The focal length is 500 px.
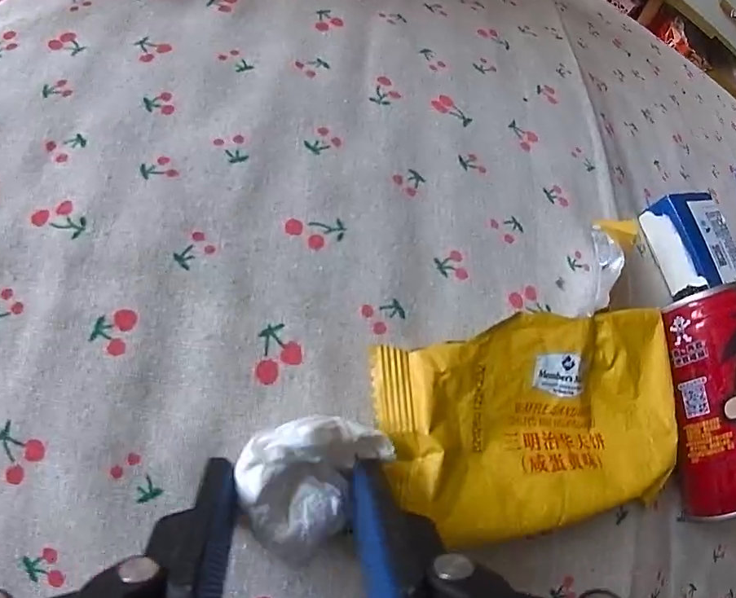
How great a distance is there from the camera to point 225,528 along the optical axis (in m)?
0.091

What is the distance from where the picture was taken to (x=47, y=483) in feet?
0.335

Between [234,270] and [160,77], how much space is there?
0.275 ft

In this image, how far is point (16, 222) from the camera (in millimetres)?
124

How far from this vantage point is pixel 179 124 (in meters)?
0.155

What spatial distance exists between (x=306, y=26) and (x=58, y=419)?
0.180m

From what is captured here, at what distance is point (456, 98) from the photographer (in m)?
0.203

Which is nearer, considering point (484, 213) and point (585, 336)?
point (585, 336)

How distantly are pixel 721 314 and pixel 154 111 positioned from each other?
218 millimetres

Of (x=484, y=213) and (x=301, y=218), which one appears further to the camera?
(x=484, y=213)

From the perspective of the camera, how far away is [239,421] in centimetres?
12.6

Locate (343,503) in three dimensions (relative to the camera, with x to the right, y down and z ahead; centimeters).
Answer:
(-0.5, 4.7, 11.0)

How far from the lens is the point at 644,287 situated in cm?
20.4

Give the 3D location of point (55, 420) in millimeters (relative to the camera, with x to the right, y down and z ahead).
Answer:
(-81, 31, 109)

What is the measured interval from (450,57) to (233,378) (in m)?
0.176

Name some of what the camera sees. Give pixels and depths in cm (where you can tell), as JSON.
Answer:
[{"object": "crumpled white tissue", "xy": [300, 490], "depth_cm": 10.8}, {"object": "cherry-print tablecloth", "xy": [117, 178], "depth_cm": 14.0}, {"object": "blue carton", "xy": [697, 235], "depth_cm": 20.6}, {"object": "yellow snack wrapper", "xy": [525, 433], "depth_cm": 14.2}, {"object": "red cartoon drink can", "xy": [727, 406]}]

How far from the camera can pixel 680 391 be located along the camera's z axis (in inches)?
6.47

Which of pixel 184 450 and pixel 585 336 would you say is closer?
pixel 184 450
